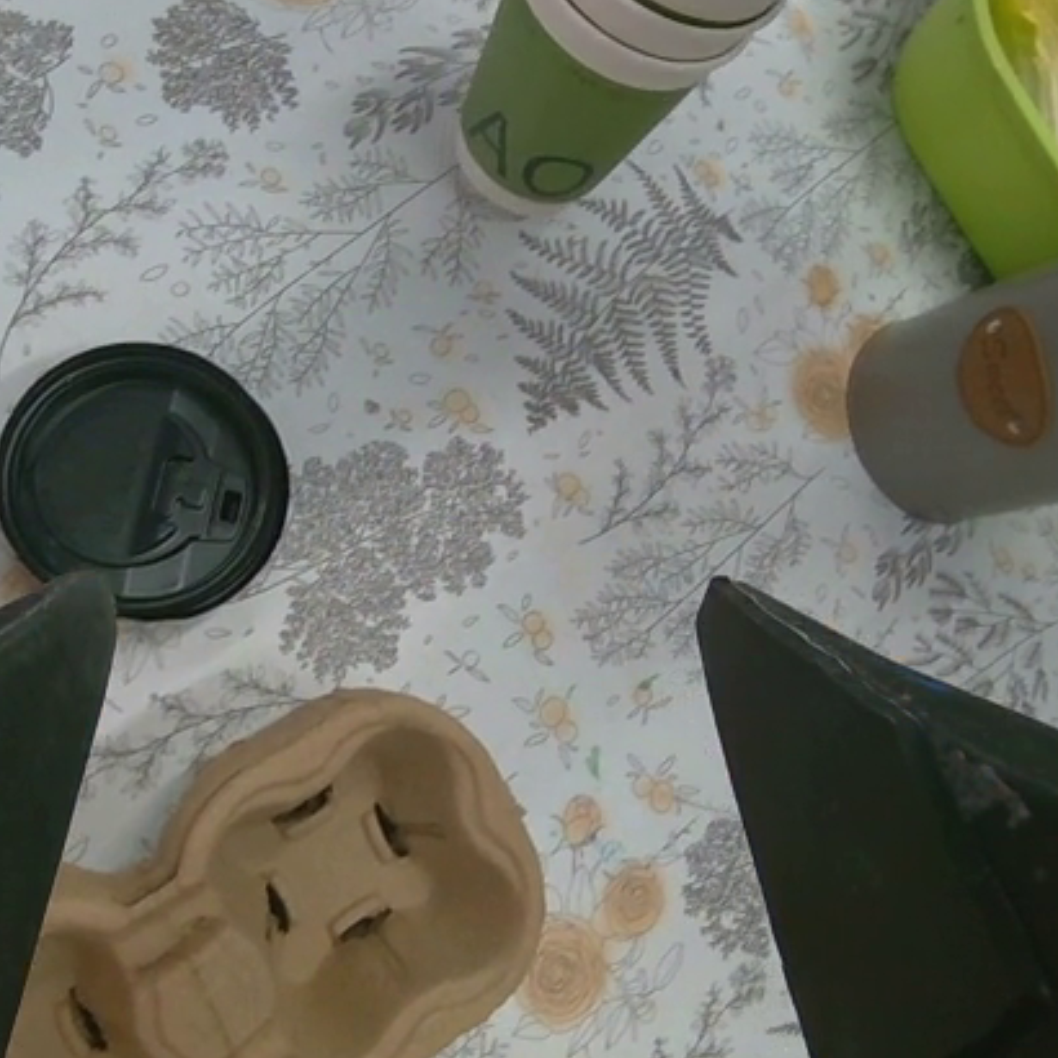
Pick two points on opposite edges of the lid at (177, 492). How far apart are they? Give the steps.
Real size ≈ 9.7 cm
Opposite edges: (12, 418), (278, 538)
Size in the image = √((278 − 12)² + (538 − 418)²) = 292 px
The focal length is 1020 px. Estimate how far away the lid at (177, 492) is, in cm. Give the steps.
Distance from the camera = focal length × real size / size in the image = 1020 × 9.7 / 292 = 33.9 cm
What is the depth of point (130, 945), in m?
0.280
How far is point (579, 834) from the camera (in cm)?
40.5
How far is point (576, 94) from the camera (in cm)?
34.8
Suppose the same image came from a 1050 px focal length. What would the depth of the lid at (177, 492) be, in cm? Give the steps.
Distance from the camera = focal length × real size / size in the image = 1050 × 9.7 / 292 = 34.9 cm
